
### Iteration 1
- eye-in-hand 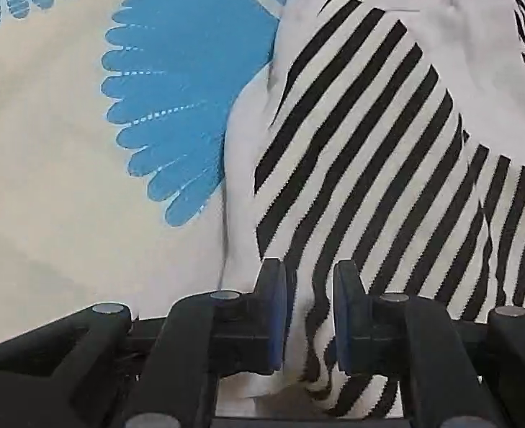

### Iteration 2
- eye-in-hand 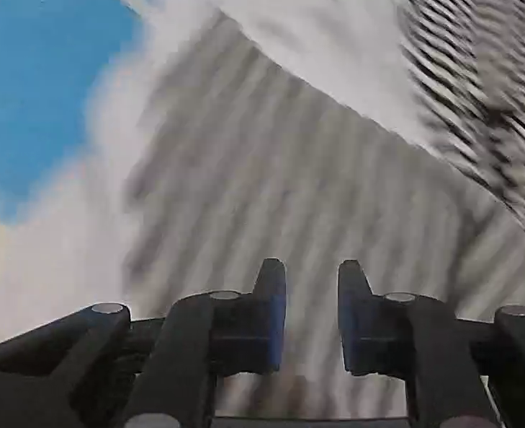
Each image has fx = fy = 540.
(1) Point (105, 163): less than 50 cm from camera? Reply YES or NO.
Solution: YES
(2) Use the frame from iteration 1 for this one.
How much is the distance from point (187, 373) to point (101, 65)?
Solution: 22.2 cm
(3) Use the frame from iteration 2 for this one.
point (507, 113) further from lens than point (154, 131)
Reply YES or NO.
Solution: YES
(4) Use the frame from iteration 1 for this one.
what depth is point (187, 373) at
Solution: 7.9 cm
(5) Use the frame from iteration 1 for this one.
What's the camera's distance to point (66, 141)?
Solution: 24.3 cm
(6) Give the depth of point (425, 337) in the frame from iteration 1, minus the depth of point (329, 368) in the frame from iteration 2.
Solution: -14.4 cm
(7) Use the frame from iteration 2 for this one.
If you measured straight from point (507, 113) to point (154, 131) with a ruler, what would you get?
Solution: 24.6 cm
